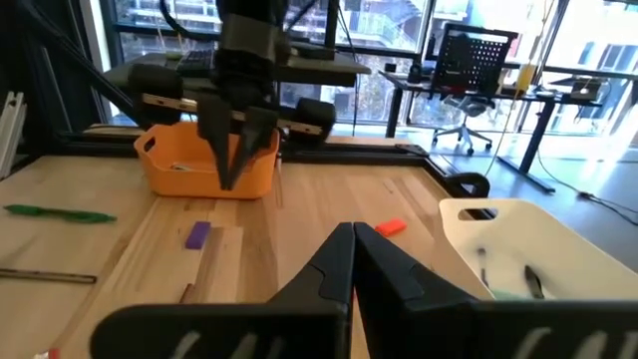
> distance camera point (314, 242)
I'd estimate 42.3 cm.
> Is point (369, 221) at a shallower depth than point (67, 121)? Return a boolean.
true
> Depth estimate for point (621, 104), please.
Point (621, 104) sits about 366.4 cm away.
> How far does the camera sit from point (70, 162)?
Maybe 54.7 cm.
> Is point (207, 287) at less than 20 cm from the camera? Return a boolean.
false
